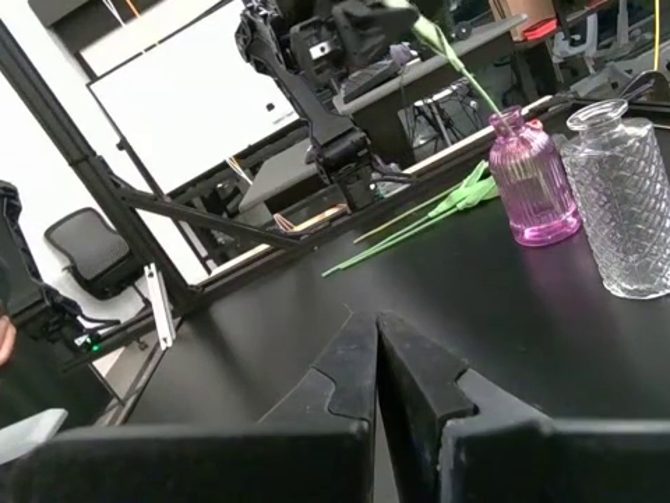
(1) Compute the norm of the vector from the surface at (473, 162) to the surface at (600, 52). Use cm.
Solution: 290.0 centimeters
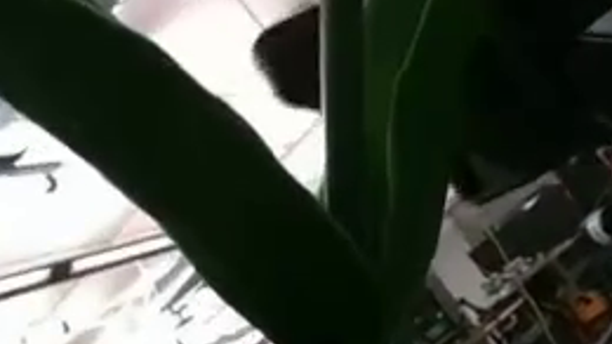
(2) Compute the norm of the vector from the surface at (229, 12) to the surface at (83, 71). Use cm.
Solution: 405.3 centimeters
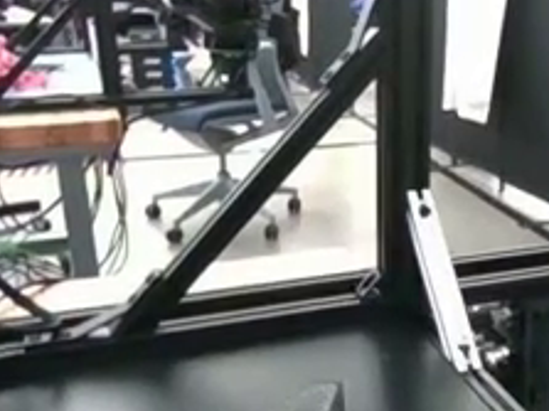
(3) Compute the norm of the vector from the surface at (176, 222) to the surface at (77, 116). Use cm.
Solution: 192.9 centimeters
